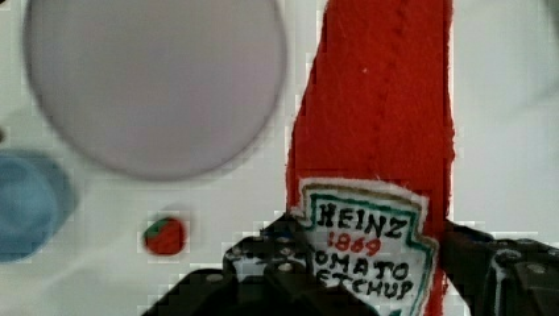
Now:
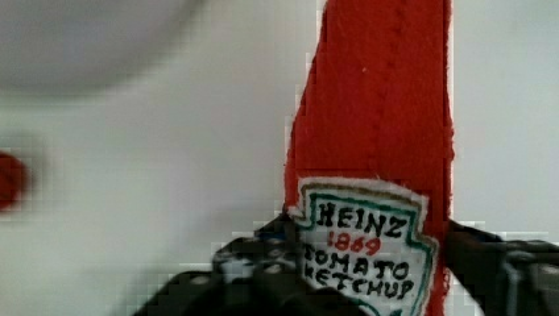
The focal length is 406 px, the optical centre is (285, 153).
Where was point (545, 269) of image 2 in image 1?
on the gripper
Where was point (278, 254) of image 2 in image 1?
on the gripper
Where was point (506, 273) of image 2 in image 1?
on the gripper
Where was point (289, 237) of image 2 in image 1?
on the gripper
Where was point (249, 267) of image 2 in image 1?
on the gripper
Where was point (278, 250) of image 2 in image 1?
on the gripper
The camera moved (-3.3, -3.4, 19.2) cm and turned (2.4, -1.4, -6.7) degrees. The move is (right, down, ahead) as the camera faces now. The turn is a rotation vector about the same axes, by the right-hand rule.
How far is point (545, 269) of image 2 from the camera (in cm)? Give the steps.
Match in image 1: it moves with the camera, so can't triangulate
Estimated depth ≈ 11.0 cm
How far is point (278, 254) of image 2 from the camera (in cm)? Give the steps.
Match in image 1: it moves with the camera, so can't triangulate
Estimated depth ≈ 11.9 cm
